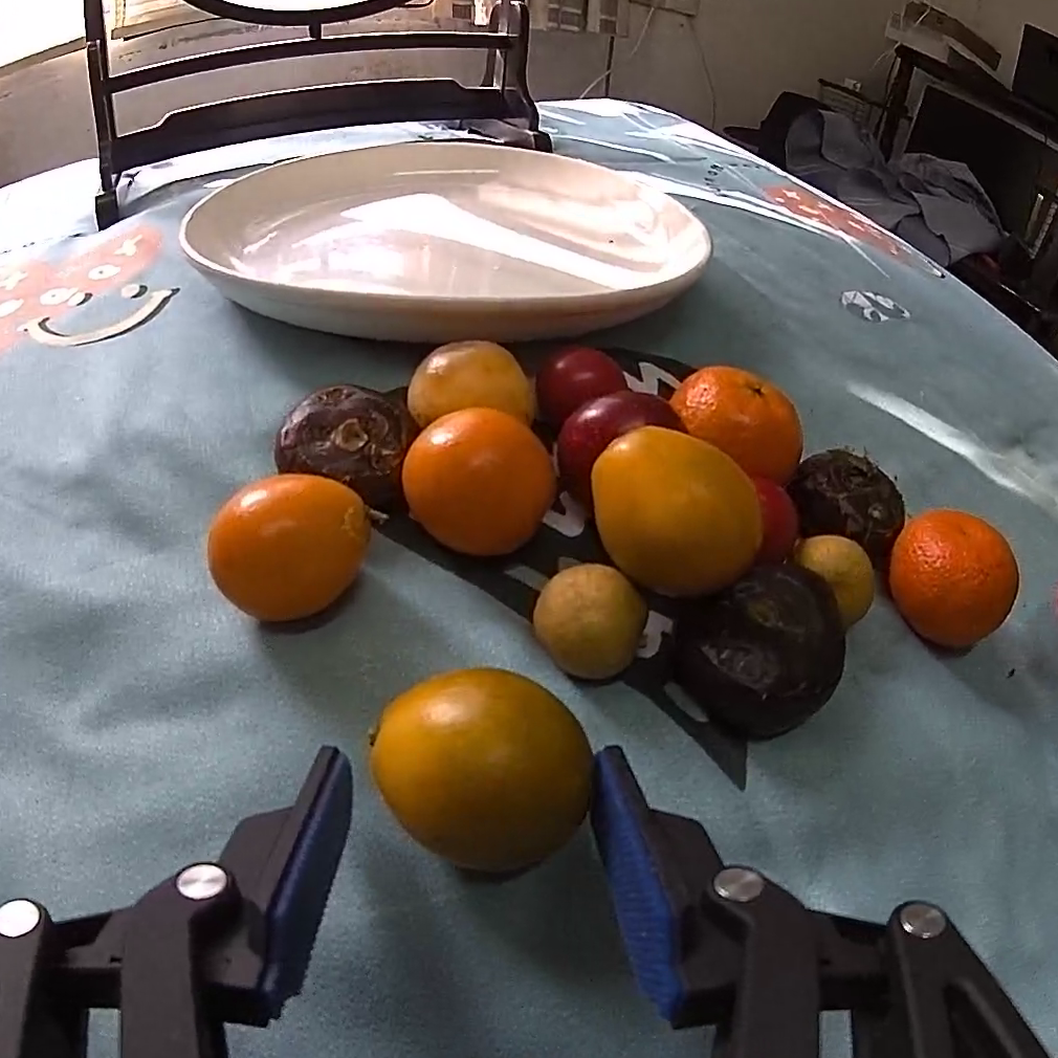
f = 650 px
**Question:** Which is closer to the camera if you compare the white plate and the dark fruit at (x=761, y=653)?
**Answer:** the dark fruit

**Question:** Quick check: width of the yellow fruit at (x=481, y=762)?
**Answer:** 36 millimetres

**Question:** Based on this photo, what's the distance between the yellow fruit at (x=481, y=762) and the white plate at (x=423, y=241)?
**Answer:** 282 millimetres

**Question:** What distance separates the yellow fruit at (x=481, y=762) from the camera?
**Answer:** 102 millimetres

